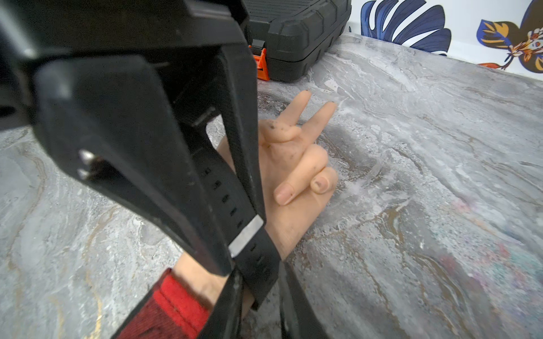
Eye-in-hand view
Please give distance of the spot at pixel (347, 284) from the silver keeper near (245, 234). about 10.1 cm
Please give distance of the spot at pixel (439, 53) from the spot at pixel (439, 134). about 26.7 cm
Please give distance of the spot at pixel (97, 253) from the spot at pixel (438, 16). about 61.5 cm
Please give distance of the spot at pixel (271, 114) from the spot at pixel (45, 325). about 27.0 cm
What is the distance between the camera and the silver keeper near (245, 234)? about 8.9 cm
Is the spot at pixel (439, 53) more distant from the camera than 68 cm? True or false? false
